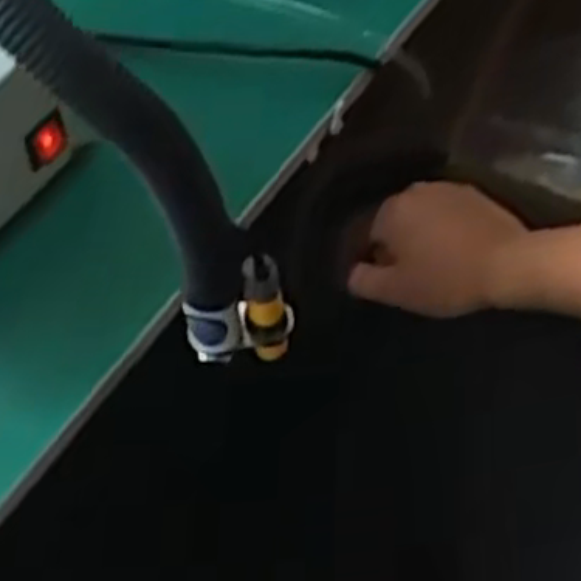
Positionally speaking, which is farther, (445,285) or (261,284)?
(445,285)

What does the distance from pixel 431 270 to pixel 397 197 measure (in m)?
0.056

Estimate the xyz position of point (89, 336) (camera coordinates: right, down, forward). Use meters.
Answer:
(-0.112, 0.026, 0.622)

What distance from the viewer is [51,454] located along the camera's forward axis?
57.0 cm

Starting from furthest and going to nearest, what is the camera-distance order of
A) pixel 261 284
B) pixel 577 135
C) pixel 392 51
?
pixel 577 135 → pixel 392 51 → pixel 261 284

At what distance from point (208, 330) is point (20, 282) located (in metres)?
0.125

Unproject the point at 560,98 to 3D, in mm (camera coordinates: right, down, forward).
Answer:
(266, -192, 1155)

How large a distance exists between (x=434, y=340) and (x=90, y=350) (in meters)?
0.247

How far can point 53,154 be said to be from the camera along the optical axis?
591mm

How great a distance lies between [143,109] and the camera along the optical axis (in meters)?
0.459

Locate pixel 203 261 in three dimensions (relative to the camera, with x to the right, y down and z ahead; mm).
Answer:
(-41, -14, 524)

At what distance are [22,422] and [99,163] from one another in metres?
0.150

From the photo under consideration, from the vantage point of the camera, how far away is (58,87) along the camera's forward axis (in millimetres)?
435

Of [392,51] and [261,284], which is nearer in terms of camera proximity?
[261,284]

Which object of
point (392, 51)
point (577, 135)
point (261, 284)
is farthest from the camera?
point (577, 135)

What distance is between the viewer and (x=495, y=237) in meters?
0.753

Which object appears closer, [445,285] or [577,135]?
[445,285]

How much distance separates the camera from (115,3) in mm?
644

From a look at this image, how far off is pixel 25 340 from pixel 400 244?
27.9 cm

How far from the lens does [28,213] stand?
0.606 metres

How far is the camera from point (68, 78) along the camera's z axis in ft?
1.431

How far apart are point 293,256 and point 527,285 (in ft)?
0.593

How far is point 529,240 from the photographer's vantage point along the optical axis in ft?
2.449
